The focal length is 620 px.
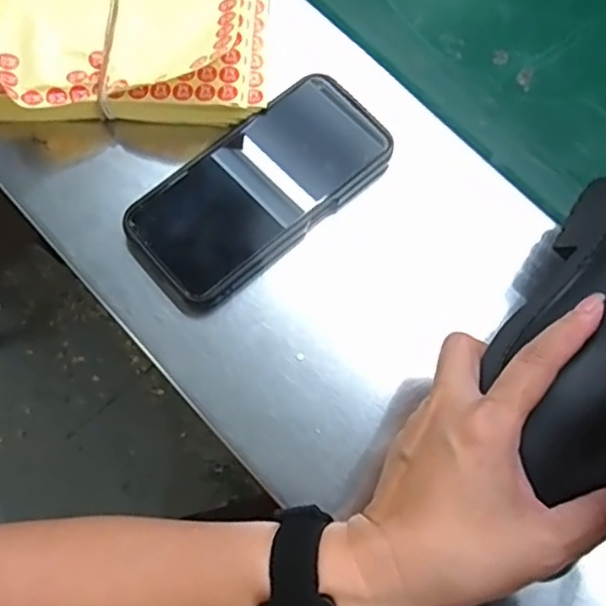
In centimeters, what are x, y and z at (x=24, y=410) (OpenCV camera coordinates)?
(-50.8, 19.6, 111.6)

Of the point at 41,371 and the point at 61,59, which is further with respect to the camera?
the point at 41,371

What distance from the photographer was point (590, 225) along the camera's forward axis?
33.9cm

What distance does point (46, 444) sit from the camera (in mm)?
1107

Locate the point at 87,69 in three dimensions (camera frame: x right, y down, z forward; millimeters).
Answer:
(-138, -149, 398)

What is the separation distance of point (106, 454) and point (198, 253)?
0.849 meters

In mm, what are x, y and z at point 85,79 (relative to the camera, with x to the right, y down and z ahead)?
(-136, -140, 391)

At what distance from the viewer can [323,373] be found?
1.193 feet

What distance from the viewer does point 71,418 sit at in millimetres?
1122

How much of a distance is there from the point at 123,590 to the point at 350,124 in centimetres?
29.3

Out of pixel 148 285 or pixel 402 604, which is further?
pixel 148 285

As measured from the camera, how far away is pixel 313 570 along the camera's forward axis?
0.856 ft

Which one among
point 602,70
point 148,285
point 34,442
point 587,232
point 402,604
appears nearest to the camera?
point 402,604

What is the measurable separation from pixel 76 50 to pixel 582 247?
32.8cm

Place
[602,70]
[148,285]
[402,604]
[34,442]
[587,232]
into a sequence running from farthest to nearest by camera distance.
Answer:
1. [34,442]
2. [602,70]
3. [148,285]
4. [587,232]
5. [402,604]

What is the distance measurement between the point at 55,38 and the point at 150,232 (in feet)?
0.472

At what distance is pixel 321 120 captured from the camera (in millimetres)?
400

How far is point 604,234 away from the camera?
33.0cm

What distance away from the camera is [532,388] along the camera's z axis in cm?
27.2

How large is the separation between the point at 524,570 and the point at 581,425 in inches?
2.82

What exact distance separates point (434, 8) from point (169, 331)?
1.033ft

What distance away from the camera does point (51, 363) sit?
114.8cm

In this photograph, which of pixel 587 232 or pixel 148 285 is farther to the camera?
pixel 148 285
